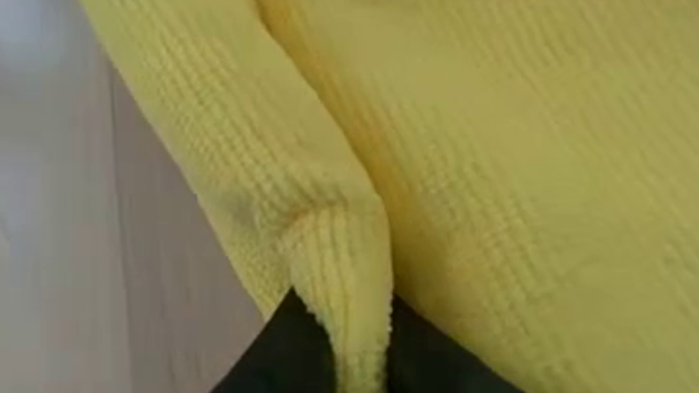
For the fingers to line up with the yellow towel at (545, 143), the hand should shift 2.8 centimetres right.
